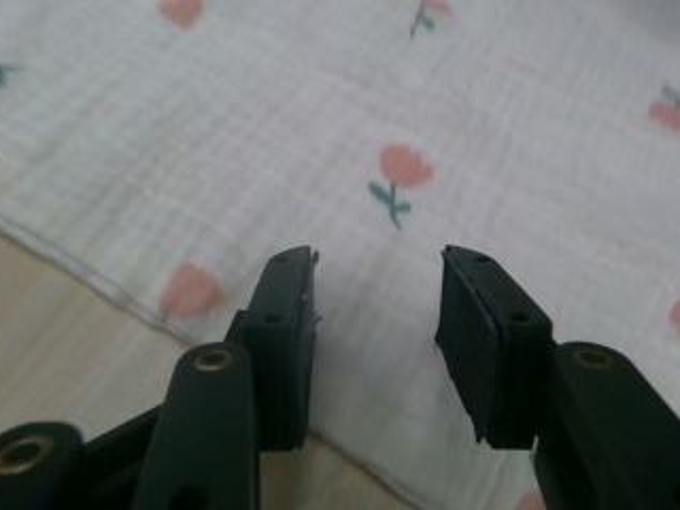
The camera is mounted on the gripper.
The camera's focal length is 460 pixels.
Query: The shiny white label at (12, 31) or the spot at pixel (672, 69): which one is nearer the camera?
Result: shiny white label not found
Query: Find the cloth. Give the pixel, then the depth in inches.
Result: (521, 128), 7 inches
